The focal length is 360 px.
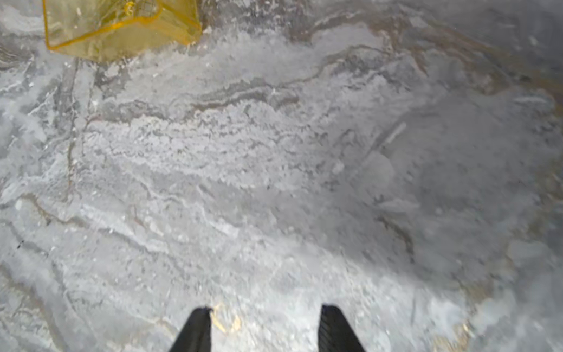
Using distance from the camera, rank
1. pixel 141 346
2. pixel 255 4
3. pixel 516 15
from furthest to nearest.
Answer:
pixel 141 346 > pixel 255 4 > pixel 516 15

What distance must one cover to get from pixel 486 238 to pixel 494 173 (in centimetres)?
2.2

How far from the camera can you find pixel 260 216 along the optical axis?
0.158 meters

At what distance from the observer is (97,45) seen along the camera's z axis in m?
0.150

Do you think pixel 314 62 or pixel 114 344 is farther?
pixel 114 344

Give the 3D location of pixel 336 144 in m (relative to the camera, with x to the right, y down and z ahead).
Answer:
(0.022, -0.013, 0.148)

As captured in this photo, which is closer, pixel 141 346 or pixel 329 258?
pixel 329 258

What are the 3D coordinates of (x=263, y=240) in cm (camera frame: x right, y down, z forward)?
(-0.8, 2.4, 15.8)

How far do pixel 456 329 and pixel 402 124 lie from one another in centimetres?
7.2

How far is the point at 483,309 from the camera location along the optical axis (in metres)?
0.141

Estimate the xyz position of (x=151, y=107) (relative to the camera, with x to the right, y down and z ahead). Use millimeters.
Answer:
(-61, -30, 167)

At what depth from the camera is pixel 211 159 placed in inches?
6.35

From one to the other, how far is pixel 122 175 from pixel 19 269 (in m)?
0.076

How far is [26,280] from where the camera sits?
189mm

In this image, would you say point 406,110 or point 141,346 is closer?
point 406,110

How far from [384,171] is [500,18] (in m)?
0.068

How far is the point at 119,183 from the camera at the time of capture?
173 millimetres

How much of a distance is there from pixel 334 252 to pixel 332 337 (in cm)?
6.6

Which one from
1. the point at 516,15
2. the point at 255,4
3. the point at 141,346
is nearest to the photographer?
the point at 516,15

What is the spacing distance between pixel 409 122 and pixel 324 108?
3.3cm

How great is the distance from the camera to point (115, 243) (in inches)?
6.90

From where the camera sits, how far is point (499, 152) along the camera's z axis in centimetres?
13.5

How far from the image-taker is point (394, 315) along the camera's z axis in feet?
0.486
